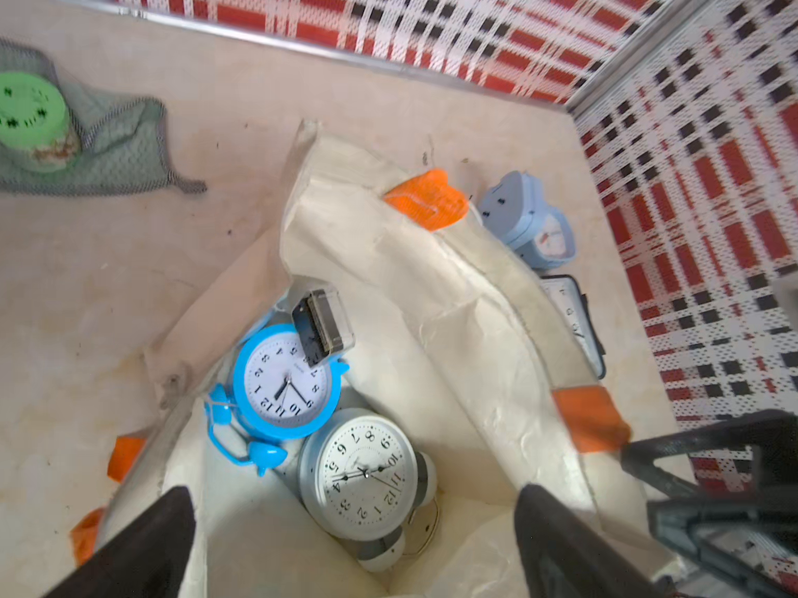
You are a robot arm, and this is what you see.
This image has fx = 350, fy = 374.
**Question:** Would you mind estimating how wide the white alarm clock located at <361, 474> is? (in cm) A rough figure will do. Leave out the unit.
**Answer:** 12

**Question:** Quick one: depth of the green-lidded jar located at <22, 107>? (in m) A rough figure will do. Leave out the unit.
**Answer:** 0.32

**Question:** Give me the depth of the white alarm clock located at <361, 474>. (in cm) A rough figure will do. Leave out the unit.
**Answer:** 33

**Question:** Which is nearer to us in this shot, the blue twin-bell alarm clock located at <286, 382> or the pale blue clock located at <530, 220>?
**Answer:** blue twin-bell alarm clock

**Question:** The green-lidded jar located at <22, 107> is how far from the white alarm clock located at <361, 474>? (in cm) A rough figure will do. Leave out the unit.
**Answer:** 44

